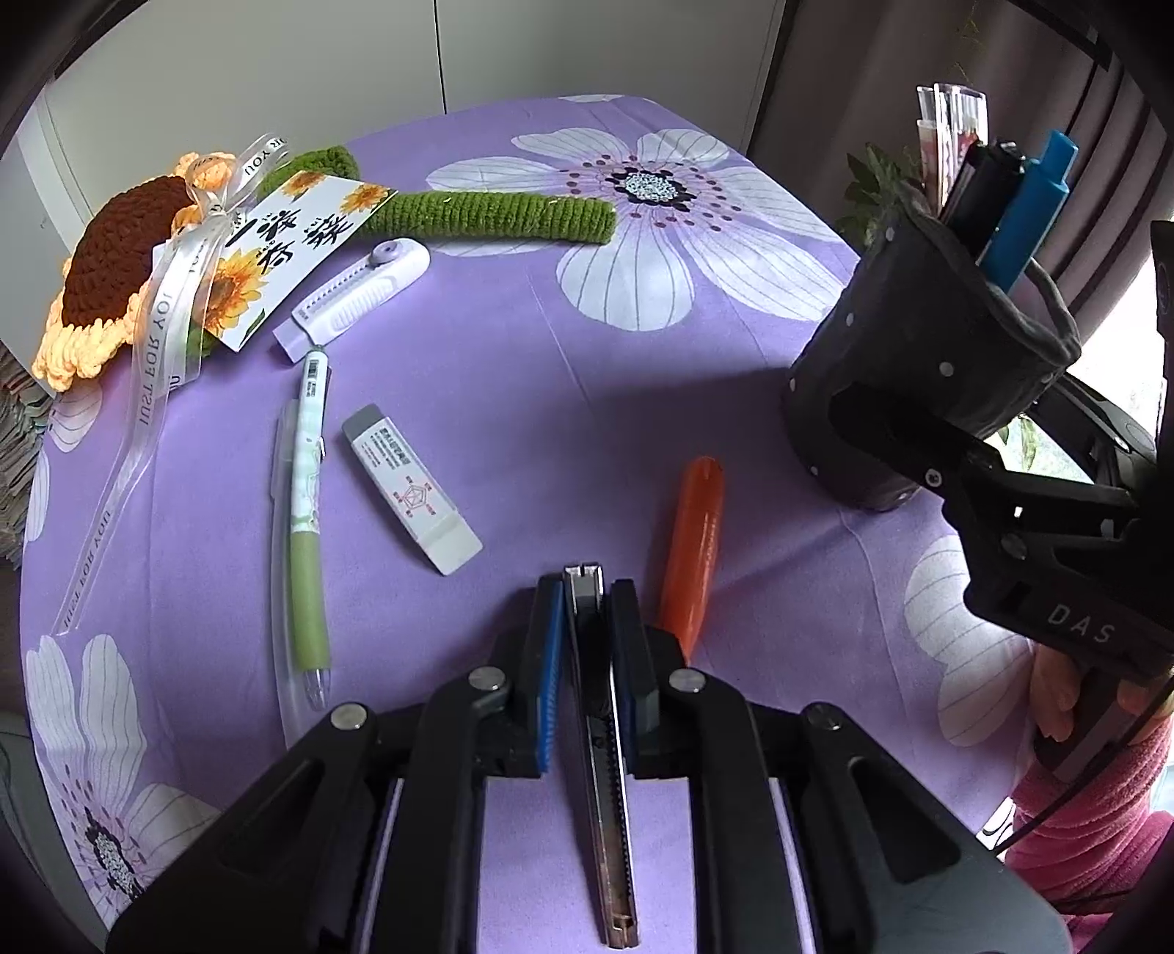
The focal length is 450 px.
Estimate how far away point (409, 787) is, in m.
0.05
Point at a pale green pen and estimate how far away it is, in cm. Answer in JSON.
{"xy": [307, 610], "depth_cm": 11.0}
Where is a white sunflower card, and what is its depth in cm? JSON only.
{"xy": [303, 220], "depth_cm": 16.3}
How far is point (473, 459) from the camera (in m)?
0.14
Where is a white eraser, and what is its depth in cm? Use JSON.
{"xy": [425, 511], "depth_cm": 12.7}
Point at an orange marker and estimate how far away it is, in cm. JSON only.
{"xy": [703, 488], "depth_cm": 13.3}
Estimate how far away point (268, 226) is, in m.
0.16
